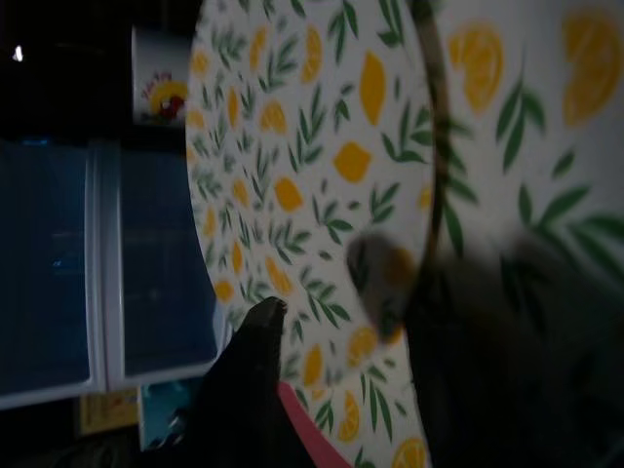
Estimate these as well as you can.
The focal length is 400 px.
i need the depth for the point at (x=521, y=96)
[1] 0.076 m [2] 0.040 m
1
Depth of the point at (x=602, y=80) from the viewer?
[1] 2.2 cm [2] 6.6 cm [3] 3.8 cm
2
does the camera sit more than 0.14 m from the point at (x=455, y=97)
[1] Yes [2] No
2
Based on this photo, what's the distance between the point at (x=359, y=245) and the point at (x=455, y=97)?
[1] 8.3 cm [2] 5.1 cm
2
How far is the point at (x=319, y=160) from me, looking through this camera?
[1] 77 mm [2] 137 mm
2
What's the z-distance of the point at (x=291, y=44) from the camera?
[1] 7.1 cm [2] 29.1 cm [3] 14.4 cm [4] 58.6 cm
3
